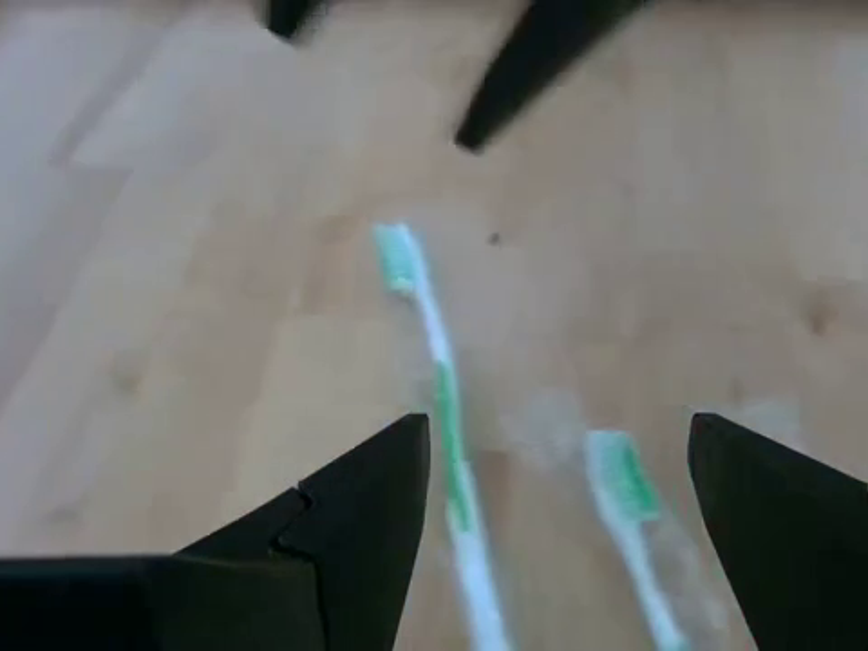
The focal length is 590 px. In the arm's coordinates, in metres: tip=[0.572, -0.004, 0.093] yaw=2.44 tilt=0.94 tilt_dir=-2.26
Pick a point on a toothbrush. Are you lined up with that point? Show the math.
Toothbrush: at (400, 252)
Spot straight below the gripper: (543, 550)
Error right in the picture ≈ -0.055 m
Error up in the picture ≈ 0.118 m
Picture right, in the arm's axes = (cos(yaw), sin(yaw)) = (cos(2.44), sin(2.44)) = (-0.764, 0.645)
Picture up, in the arm's axes = (-sin(yaw), cos(yaw)) = (-0.645, -0.764)
Move = error right * picture right + error up * picture up = -0.055 * (-0.764, 0.645) + 0.118 * (-0.645, -0.764) = (-0.034, -0.126) m
Target = tip + move = (0.572, -0.004) + (-0.034, -0.126) = (0.538, -0.130) m
Distance to move = sqrt((-0.034)^2 + (-0.126)^2) = 0.131 m
Lined up (within 0.02 m)? 0.131 >= 0.02, so no
